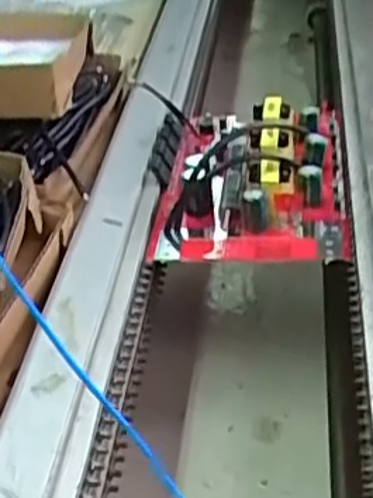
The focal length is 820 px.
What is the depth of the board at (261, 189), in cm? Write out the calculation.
Endpoints: (147, 242), (352, 242)
Real size ~ 15.0 cm
Size in the image = 352 - 147 = 205 px
Distance from the camera = focal length * real size / size in the image = 820 * 15.0 / 205 = 60.0 cm
